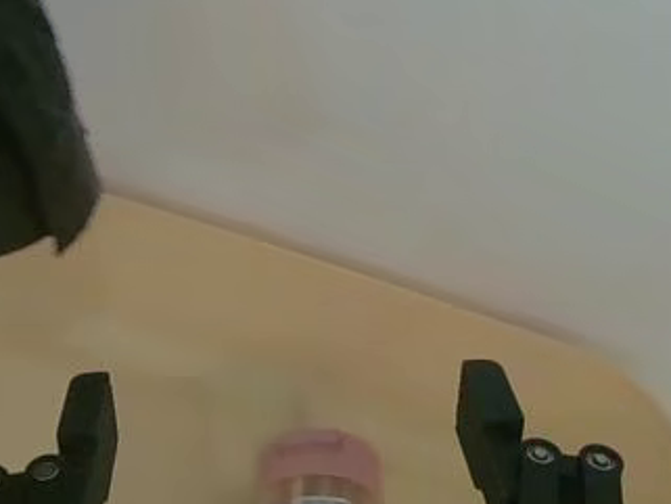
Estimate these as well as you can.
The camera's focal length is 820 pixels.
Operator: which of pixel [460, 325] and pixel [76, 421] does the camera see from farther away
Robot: pixel [460, 325]
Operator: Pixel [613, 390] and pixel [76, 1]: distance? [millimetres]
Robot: 265
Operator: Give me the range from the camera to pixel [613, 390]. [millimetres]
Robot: 340
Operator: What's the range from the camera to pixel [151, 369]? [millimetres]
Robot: 372
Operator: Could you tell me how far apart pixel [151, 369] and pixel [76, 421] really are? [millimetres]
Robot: 222
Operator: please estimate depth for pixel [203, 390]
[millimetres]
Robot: 370
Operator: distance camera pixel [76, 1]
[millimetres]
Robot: 317
